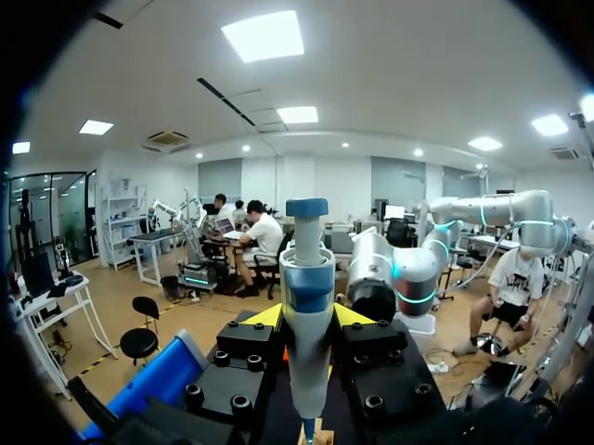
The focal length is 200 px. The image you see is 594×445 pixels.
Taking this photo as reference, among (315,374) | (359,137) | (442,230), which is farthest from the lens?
(359,137)

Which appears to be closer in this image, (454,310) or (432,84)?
(432,84)

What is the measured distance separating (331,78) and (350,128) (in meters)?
1.755

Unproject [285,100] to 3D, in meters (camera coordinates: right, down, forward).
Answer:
(-0.283, -1.808, 2.279)

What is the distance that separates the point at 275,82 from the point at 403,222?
11.663 ft

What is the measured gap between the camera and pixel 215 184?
5515 mm

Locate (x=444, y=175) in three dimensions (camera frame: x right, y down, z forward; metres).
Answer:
(4.230, -1.708, 4.785)

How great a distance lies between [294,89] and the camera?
1.973 metres

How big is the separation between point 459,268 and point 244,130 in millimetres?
5246

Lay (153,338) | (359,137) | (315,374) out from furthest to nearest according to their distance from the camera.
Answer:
(359,137), (153,338), (315,374)

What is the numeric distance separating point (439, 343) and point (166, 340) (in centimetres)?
257.8

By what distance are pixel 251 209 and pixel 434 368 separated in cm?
264.0

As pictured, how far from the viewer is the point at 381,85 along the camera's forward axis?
1.716 m

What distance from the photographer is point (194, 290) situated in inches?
90.24

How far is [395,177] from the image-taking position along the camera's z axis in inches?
197.92

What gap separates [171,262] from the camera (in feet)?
11.233

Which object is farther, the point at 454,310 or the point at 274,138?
the point at 274,138

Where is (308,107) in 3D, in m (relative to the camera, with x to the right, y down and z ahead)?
(0.038, -1.787, 2.427)

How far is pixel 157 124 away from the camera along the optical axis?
2.199m

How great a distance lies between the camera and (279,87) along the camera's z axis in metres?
1.917

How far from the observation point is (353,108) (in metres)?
2.452

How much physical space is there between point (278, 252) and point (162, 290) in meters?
1.853

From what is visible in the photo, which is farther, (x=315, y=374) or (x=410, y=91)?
(x=410, y=91)
